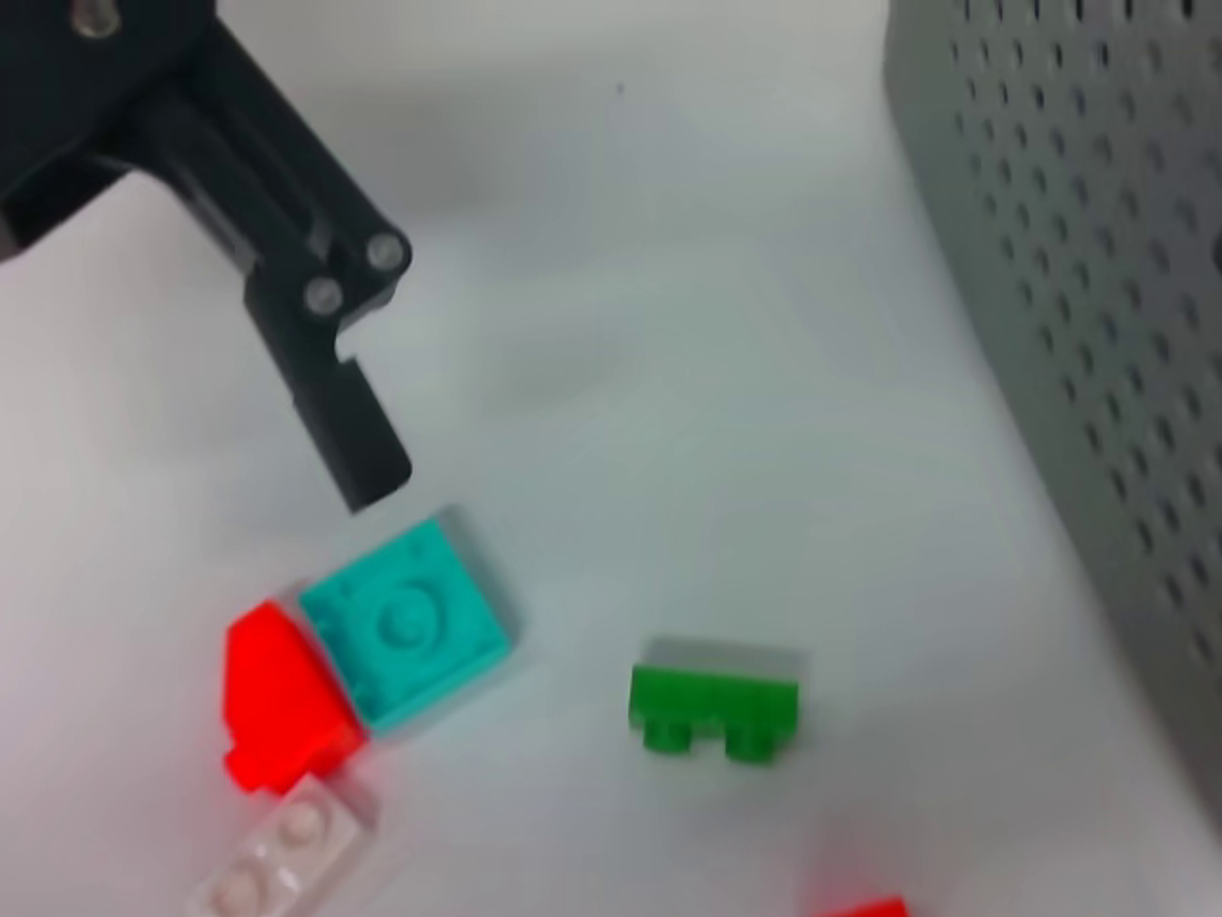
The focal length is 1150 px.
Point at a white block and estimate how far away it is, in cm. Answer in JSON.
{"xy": [281, 868], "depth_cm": 21.2}
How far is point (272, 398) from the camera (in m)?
0.264
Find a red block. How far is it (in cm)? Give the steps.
Location: (294, 726)
Edge pixels: (229, 631), (308, 773)
Size in the image = √((308 - 229)² + (773 - 631)²) = 162 px
Real size ≈ 3.1 cm
Depth = focal length · real size / size in the image = 1150 · 3.1 / 162 = 22.0 cm
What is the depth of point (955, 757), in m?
0.226
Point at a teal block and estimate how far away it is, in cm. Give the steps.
Location: (405, 625)
Edge pixels: (335, 668), (475, 583)
Size in the image = √((475 - 335)² + (668 - 583)²) = 164 px
Real size ≈ 3.2 cm
Depth = focal length · real size / size in the image = 1150 · 3.2 / 164 = 22.4 cm
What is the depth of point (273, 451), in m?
0.259
